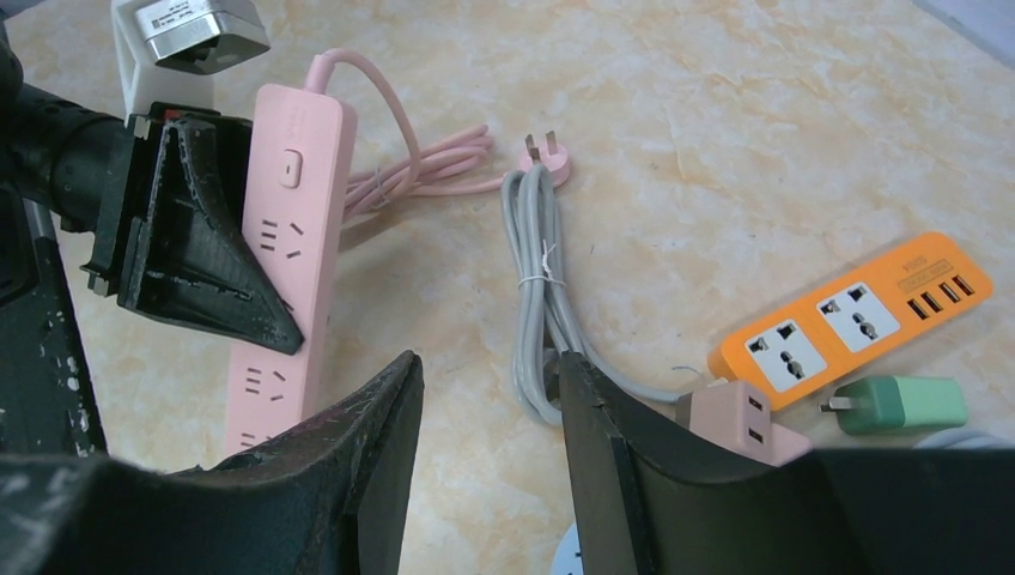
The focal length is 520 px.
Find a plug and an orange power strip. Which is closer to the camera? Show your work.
Plug: at (886, 404), depth ≈ 26.8 cm
Orange power strip: at (921, 284), depth ≈ 29.8 cm
Depths: 26.8 < 29.8
Closer: plug
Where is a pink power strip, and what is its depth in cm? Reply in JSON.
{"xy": [304, 122], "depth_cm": 24.9}
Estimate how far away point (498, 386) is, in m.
0.338
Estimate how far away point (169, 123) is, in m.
0.235
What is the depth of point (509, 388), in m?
0.336
